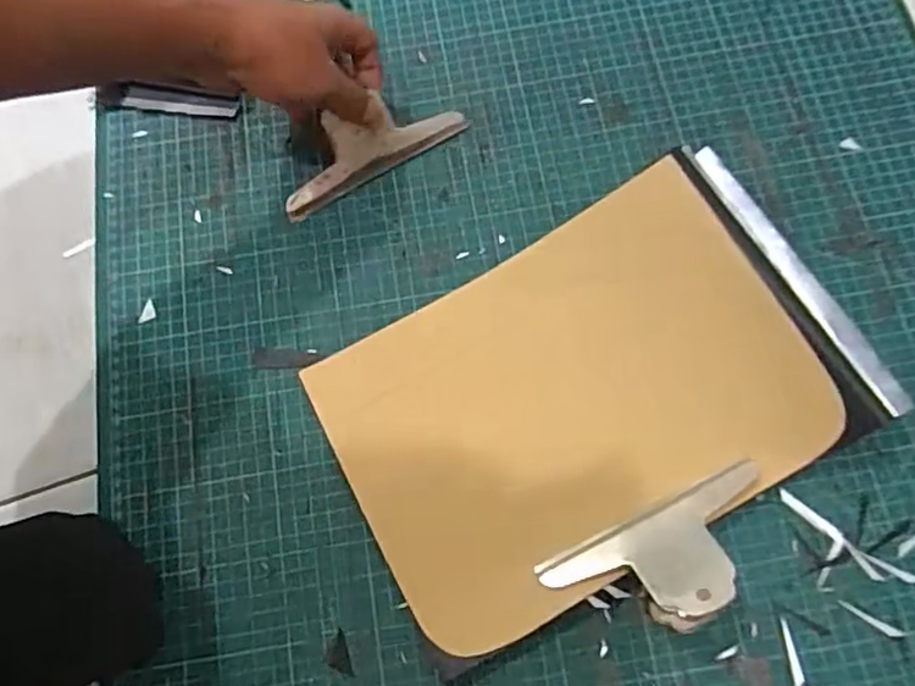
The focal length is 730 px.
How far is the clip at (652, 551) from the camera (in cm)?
40.1
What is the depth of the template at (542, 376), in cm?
43.1
